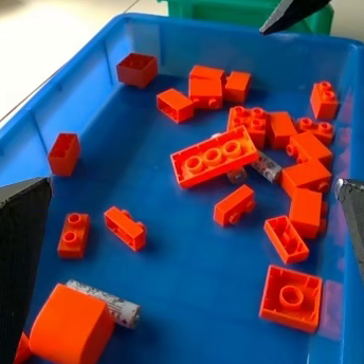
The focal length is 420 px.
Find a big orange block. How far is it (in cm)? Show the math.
Position in the image: (70, 328)
Opposite edges: (39, 314), (106, 344)
Size in pixels = √((106 - 39)² + (344 - 314)²) = 73 px
Actual size ≈ 3.8 cm
Distance = focal length × actual size / size in pixels = 420 × 3.8 / 73 = 21.9 cm
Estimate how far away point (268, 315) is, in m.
0.219
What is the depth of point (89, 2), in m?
0.591
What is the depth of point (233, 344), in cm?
21.9
